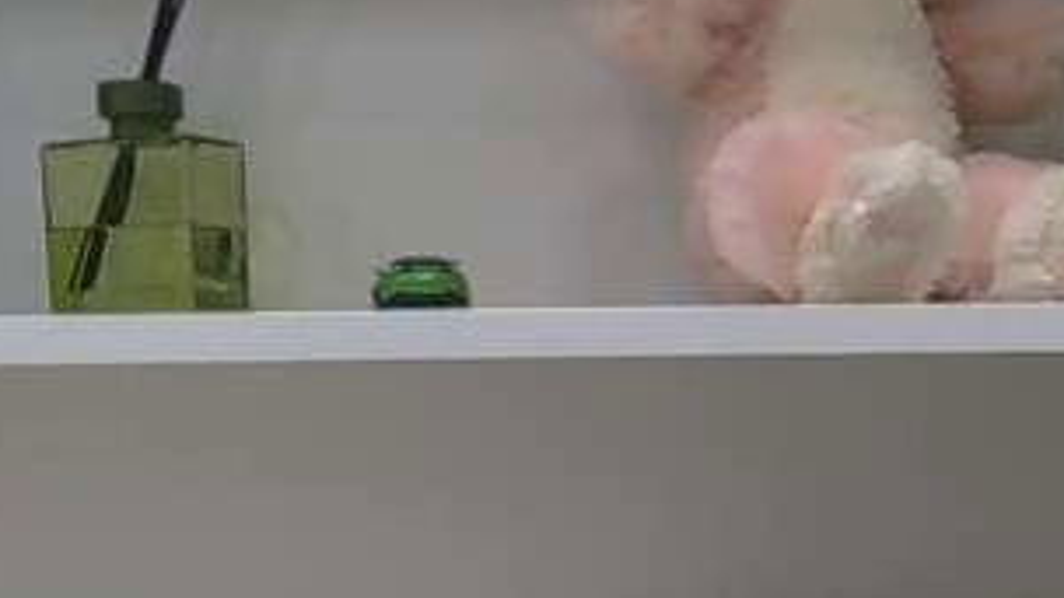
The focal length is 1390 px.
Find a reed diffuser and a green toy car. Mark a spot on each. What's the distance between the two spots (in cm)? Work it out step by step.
Reed diffuser: pixel (145, 190), depth ~ 67.8 cm
Green toy car: pixel (421, 281), depth ~ 58.6 cm
Gap across the image ~ 16.3 cm
Depth gap = 67.8 - 58.6 = 9.2 cm
Distance = sqrt(gap across the image**2 + depth gap**2) = sqrt(16.3**2 + 9.2**2) = 18.7 cm
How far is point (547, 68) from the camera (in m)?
0.732
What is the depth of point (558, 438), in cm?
75.4
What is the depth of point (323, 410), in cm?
75.2
